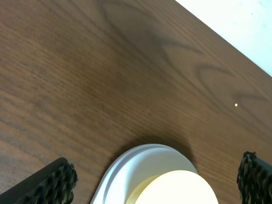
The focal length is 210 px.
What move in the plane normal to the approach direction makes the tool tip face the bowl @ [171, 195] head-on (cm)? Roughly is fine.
2 right and 13 down
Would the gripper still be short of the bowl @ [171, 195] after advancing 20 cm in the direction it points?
no
